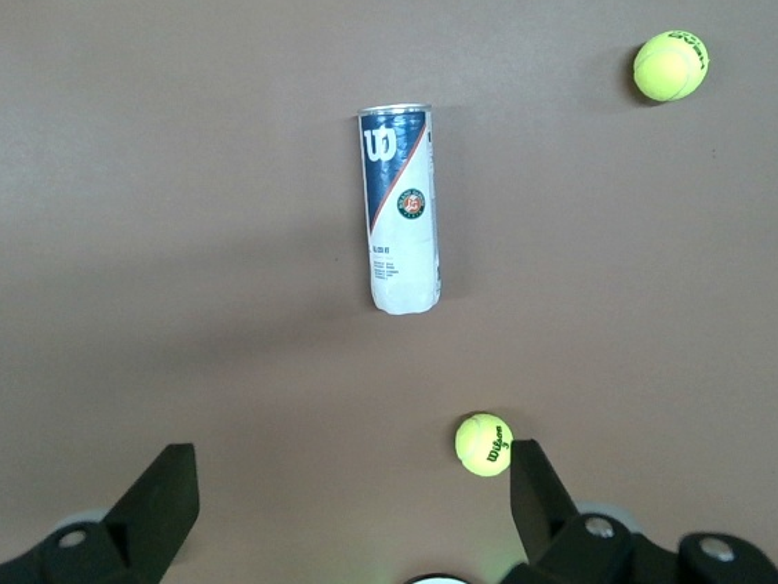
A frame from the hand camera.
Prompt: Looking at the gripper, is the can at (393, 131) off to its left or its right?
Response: right

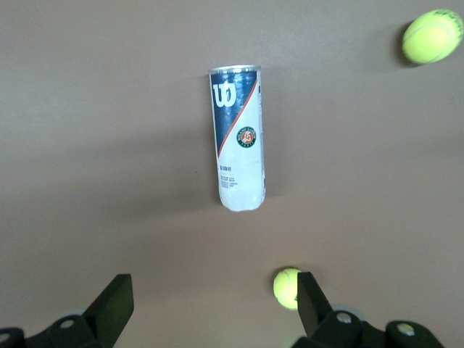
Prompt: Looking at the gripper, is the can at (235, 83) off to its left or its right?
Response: right

